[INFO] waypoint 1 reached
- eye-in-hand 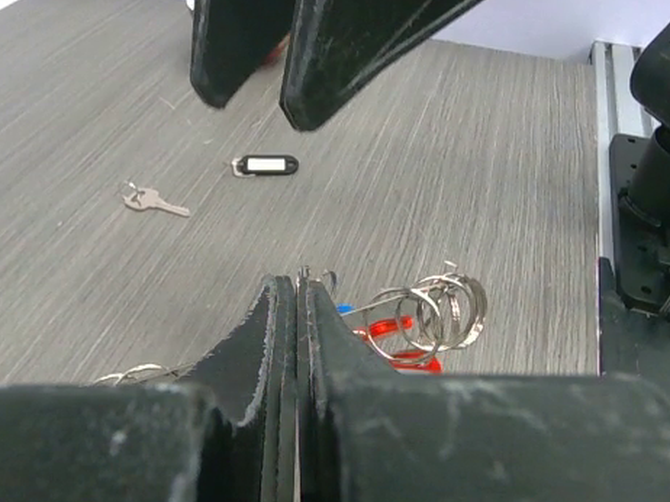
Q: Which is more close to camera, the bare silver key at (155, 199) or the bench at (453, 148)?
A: It's the bare silver key.
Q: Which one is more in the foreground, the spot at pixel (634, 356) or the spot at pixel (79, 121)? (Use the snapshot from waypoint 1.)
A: The spot at pixel (634, 356) is closest.
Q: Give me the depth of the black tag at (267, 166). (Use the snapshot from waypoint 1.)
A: About 45.1 cm from the camera.
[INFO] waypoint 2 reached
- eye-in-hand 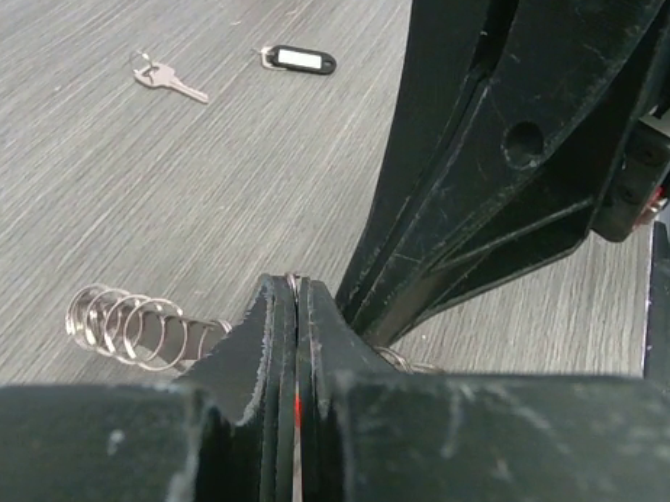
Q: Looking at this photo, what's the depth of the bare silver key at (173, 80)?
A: Roughly 36.1 cm.
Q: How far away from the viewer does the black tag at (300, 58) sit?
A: Estimated at 39.3 cm.
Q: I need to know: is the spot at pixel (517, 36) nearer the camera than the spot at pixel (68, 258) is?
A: Yes.
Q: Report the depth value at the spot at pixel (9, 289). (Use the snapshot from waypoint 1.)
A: 35.5 cm.
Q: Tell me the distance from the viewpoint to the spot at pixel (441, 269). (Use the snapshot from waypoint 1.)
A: About 38.5 cm from the camera.
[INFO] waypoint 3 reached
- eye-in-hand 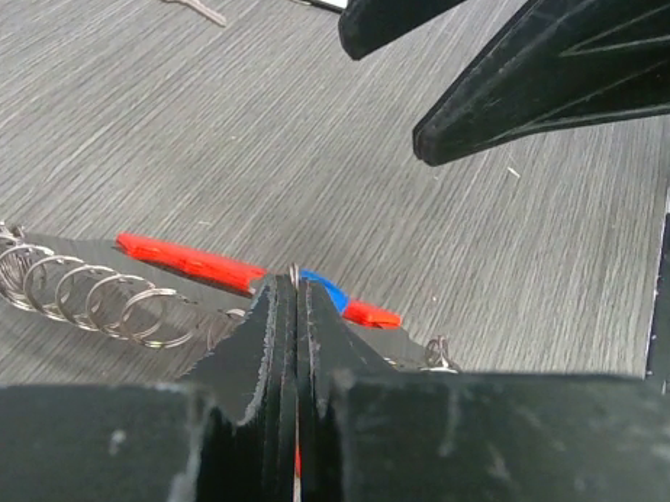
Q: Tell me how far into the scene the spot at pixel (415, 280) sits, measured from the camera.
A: The depth is 26.9 cm.
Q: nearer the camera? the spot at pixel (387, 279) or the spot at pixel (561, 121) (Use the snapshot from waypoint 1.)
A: The spot at pixel (387, 279), by the look of it.
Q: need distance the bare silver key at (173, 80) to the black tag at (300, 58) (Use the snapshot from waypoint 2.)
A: Best guess: 9.1 cm.
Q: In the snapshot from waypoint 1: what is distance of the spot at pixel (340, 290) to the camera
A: Roughly 36.7 cm.
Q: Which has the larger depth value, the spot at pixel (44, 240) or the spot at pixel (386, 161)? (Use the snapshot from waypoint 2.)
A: The spot at pixel (44, 240) is the more distant one.
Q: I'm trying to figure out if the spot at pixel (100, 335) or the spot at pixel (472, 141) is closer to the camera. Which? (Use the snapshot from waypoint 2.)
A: I'd say the spot at pixel (472, 141).
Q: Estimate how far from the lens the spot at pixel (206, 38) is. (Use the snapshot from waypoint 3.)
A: It's about 31.6 cm away.
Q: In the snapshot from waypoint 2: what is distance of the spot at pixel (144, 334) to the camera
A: I'd say 25.7 cm.
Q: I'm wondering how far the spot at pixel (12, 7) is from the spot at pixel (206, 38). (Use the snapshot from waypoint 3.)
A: approx 10.2 cm
